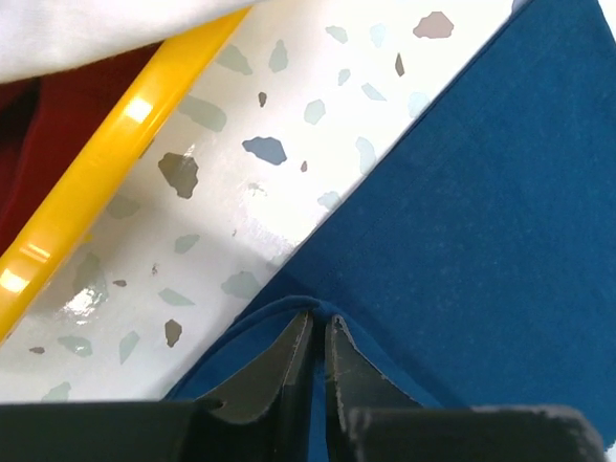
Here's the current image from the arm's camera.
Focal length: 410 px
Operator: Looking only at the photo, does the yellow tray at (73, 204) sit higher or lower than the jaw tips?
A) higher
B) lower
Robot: A) higher
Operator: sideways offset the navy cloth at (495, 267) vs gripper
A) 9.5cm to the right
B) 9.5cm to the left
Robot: A) 9.5cm to the right
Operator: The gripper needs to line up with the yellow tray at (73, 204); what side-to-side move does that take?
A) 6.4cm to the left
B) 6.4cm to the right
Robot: A) 6.4cm to the left
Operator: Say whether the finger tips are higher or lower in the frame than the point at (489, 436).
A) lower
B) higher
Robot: B) higher
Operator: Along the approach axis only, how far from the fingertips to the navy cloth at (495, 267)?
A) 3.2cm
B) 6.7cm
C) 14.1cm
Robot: B) 6.7cm
